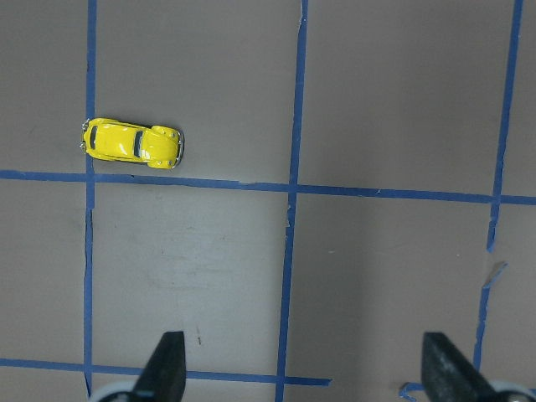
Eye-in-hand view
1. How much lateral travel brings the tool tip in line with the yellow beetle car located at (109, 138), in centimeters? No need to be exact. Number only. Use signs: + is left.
19
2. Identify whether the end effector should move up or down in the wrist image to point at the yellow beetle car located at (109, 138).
up
